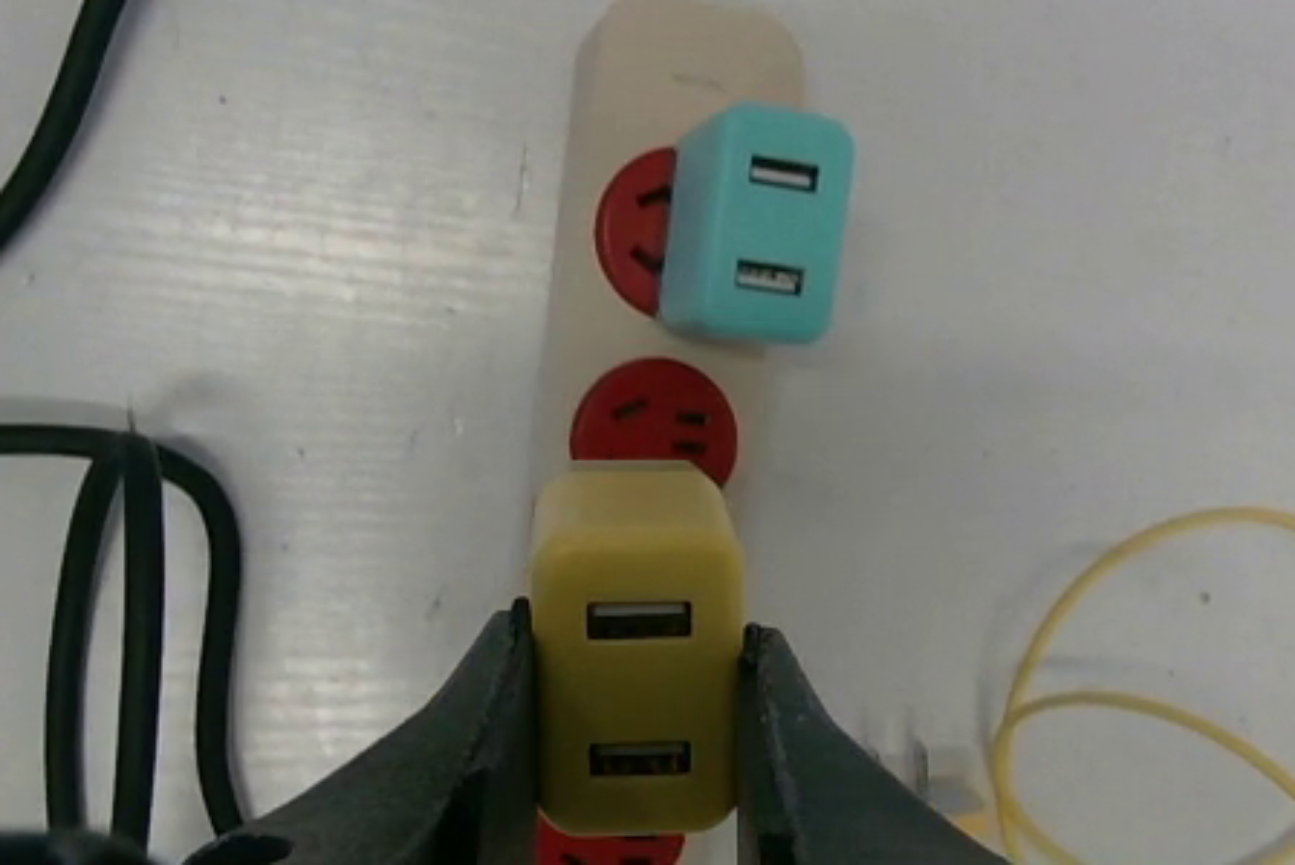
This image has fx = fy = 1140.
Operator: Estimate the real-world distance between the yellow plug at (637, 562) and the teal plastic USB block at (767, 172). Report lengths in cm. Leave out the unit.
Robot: 9.5
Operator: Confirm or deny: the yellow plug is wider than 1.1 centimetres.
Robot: Yes
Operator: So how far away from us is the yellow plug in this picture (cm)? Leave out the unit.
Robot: 13.1
